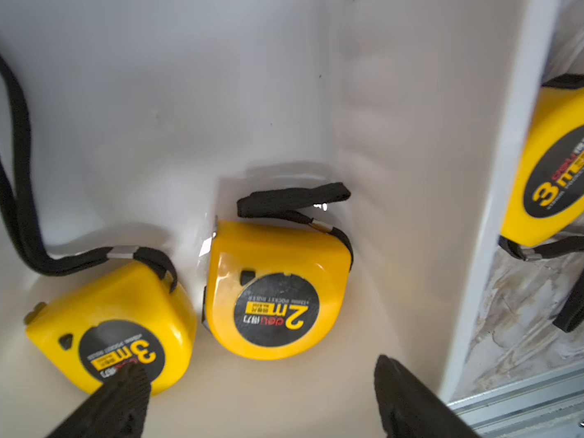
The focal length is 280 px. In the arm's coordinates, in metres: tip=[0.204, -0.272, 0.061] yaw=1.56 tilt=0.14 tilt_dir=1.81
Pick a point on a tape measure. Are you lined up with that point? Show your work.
Tape measure: at (279, 271)
Going straight down, the gripper lands at: (255, 326)
Error right in the picture ≈ 0.010 m
Error up in the picture ≈ 0.024 m
Picture right, in the arm's axes = (cos(yaw), sin(yaw)) = (cos(1.56), sin(1.56)) = (0.011, 1.000)
Picture up, in the arm's axes = (-sin(yaw), cos(yaw)) = (-1.000, 0.011)
Move = error right · picture right + error up · picture up = 0.010 · (0.011, 1.000) + 0.024 · (-1.000, 0.011) = (-0.024, 0.010) m
Goal = tip + move = (0.204, -0.272) + (-0.024, 0.010) = (0.180, -0.262) m
Length of the move = √((-0.024)² + 0.010²) = 0.026 m
Lined up (within 0.02 m)? 0.026 ≥ 0.02, so no
